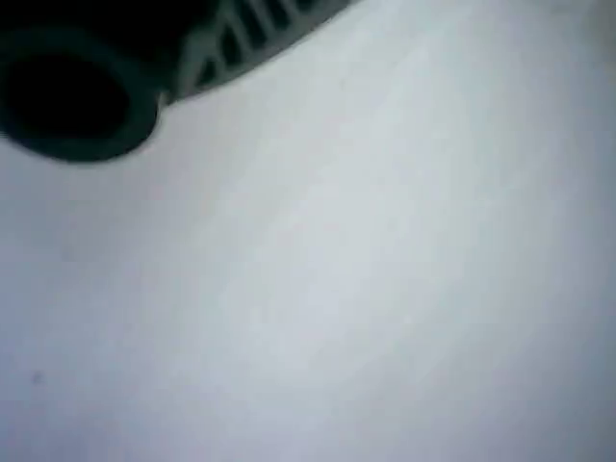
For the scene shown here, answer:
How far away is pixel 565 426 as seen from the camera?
0.222 meters

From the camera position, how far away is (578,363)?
232 millimetres

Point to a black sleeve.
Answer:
(72, 135)
